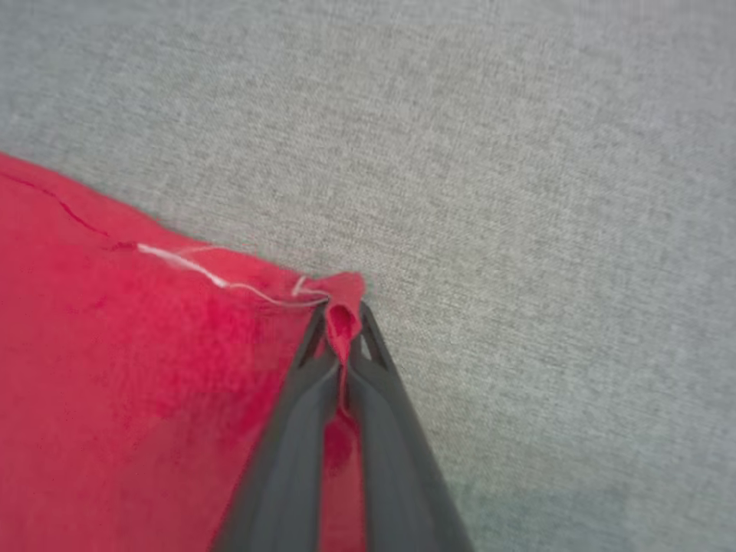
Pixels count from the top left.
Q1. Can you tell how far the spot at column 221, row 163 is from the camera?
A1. 0.111 m

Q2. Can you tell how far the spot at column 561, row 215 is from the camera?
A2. 0.121 m

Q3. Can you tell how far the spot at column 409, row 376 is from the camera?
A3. 0.110 m

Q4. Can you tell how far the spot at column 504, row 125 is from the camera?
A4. 0.124 m

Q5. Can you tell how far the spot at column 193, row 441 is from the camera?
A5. 0.099 m

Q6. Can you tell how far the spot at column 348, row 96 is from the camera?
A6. 0.119 m

